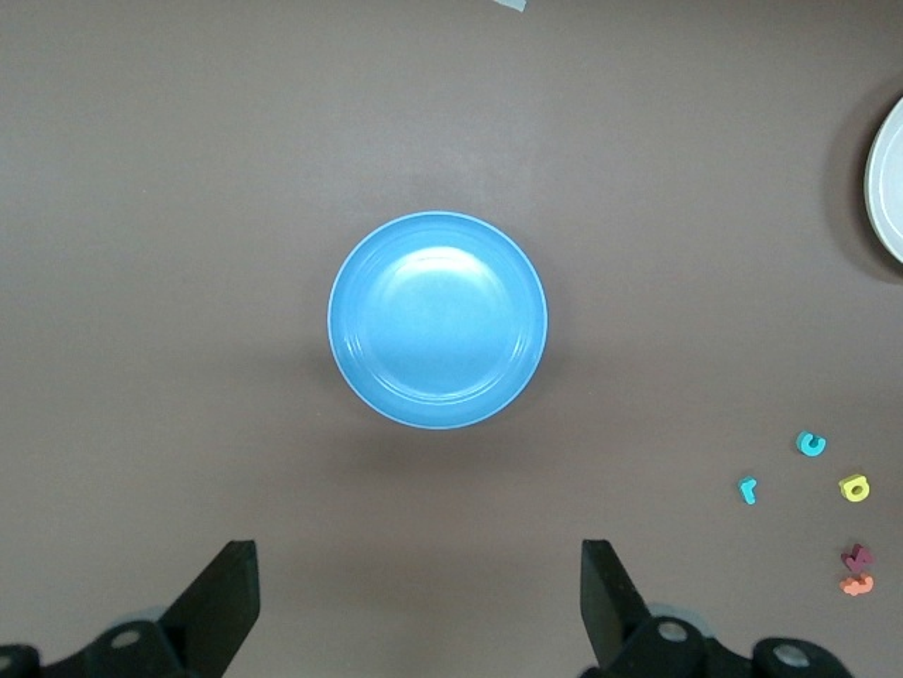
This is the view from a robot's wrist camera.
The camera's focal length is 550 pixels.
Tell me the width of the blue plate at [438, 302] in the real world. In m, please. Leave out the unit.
0.197
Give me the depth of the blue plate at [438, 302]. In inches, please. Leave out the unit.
20.0
